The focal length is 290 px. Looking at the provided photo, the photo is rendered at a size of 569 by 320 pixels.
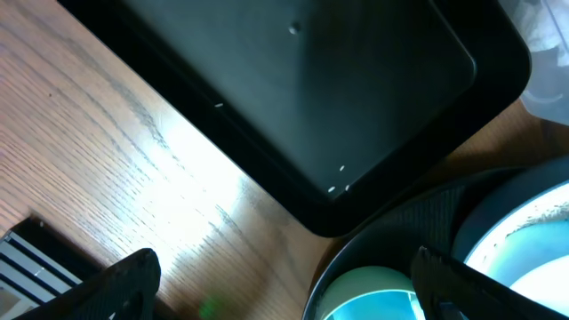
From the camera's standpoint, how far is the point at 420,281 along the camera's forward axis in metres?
0.091

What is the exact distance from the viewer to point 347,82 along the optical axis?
227mm

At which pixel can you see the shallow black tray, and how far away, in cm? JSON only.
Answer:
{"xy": [338, 89], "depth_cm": 22.9}

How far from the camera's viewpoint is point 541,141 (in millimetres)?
243

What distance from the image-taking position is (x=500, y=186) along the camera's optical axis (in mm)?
226

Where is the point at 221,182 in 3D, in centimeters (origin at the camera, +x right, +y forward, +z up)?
(-5.7, 25.3, -1.9)

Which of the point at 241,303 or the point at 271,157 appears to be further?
the point at 241,303

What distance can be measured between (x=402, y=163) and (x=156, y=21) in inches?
8.66

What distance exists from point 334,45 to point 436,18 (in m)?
0.078

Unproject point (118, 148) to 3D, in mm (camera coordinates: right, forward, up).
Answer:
(-143, 244, 10)

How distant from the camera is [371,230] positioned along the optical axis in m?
0.262

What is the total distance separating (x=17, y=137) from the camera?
0.788ft

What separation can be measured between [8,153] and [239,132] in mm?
200

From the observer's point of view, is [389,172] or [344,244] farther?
[344,244]

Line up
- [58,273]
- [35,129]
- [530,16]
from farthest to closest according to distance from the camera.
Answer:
[58,273], [35,129], [530,16]

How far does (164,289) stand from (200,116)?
0.186 metres

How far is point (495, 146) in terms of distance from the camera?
0.801 ft

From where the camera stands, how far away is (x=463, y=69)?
0.224m

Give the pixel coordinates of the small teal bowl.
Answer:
(378, 293)
